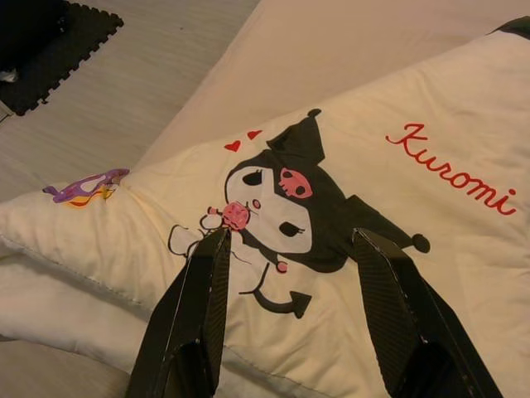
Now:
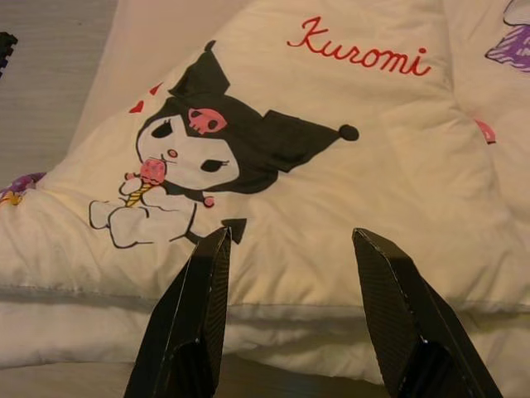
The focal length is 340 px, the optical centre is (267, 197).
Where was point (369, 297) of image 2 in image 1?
on the gripper
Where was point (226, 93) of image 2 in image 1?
[319, 164]
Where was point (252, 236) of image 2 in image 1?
[314, 317]
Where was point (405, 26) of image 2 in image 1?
[500, 162]
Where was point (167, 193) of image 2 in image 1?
[243, 242]
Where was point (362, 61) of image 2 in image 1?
[451, 180]
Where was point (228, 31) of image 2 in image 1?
[333, 106]
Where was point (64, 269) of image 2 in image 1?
[133, 279]
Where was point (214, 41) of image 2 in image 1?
[319, 111]
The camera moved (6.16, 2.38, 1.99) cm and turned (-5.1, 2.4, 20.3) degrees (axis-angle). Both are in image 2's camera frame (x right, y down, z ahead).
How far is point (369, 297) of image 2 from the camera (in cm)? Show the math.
Match in image 1: it moves with the camera, so can't triangulate
Depth: about 10.2 cm
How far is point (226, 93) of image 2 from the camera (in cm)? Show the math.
Match in image 1: (319, 164)
Lens distortion: small
With the camera's turn undone = (319, 164) rotated by (5.1, -2.4, -20.3) degrees = (285, 120)
Disparity in x = 285 - 226 = 59 px
Pixels from centre = 285 - 267 = 18 px
Depth = (focal length * move right - pixels from centre * move ahead) / disparity = (340 * 6.16 - 18 * 1.99) / 59 = (2094.4 - 35.82) / 59 = 2058.58 / 59 = 34.9 cm
